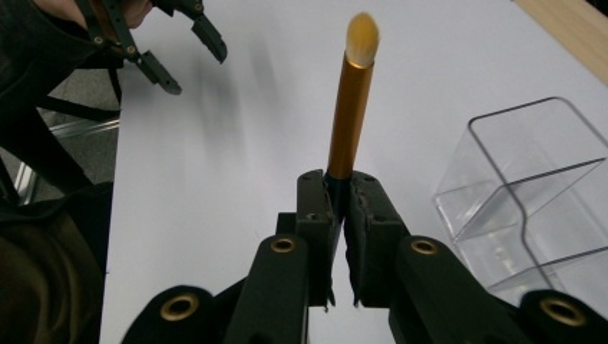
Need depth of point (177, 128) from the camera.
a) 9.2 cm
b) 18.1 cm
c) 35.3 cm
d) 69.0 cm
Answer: c)
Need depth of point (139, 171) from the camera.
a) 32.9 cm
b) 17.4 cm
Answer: a)
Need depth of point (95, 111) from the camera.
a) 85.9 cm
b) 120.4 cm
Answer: b)
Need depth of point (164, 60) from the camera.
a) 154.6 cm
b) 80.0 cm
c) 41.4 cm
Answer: c)
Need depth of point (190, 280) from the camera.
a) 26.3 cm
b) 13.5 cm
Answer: a)
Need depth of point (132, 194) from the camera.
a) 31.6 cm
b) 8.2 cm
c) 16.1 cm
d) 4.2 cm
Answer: a)
